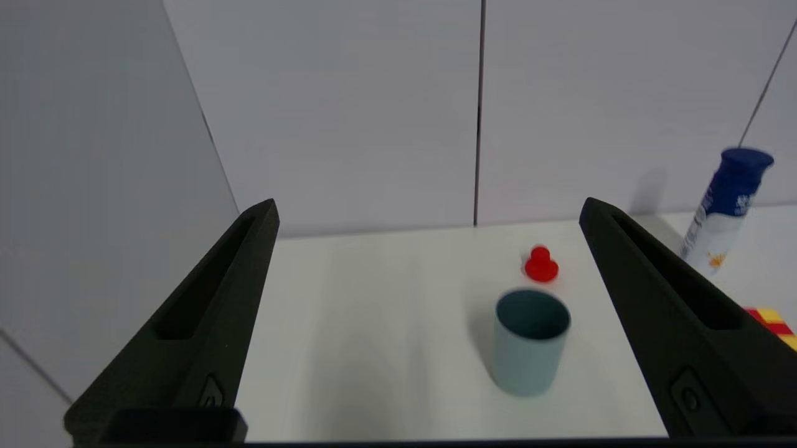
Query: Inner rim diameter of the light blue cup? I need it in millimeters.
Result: roughly 67mm
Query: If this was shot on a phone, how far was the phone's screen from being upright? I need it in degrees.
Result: roughly 35 degrees
